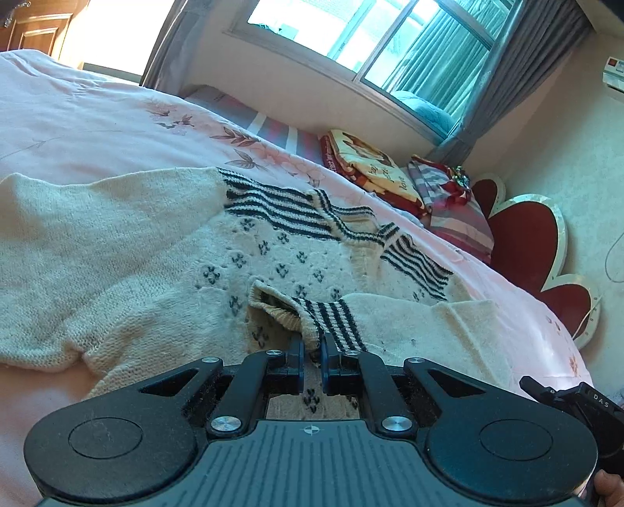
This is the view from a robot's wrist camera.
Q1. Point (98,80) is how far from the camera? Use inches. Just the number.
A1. 11.2

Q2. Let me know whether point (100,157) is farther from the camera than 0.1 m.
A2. yes

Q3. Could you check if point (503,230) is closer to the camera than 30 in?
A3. no

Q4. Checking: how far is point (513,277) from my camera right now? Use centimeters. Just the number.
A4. 138.8

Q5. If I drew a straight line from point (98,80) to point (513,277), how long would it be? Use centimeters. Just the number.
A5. 188.1

